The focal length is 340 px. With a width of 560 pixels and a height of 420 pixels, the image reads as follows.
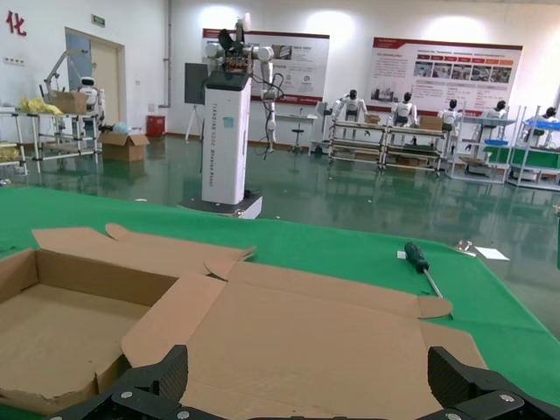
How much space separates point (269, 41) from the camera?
6.20 meters

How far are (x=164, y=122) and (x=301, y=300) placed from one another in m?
7.00

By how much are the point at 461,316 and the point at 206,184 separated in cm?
228.5

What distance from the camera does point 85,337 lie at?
38.4cm

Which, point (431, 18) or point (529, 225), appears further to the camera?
point (431, 18)

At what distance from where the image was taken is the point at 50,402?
25.3 centimetres

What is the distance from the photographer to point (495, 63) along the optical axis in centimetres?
561.6

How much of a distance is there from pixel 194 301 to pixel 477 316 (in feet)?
1.36

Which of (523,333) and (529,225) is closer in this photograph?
(523,333)

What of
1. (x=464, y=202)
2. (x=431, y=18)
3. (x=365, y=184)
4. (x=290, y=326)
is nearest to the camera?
(x=290, y=326)

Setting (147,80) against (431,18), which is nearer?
(431,18)

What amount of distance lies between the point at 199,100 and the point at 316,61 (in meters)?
2.21

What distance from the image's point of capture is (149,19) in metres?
6.19

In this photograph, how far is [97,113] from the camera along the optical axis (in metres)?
4.95

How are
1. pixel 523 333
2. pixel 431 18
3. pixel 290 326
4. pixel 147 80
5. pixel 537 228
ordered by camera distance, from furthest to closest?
pixel 147 80 > pixel 431 18 > pixel 537 228 > pixel 523 333 > pixel 290 326

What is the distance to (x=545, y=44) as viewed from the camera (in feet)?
17.84

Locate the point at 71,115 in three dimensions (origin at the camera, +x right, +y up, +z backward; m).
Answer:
(-2.720, 1.254, -4.385)

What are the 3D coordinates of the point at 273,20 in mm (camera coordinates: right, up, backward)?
(-152, 3438, -6109)

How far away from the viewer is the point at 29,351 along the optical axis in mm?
355

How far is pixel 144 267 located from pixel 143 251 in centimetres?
13.0

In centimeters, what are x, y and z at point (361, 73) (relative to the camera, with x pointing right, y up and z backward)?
(141.3, 246.0, -604.0)

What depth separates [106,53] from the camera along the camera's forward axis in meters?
5.59

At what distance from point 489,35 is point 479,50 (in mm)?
263
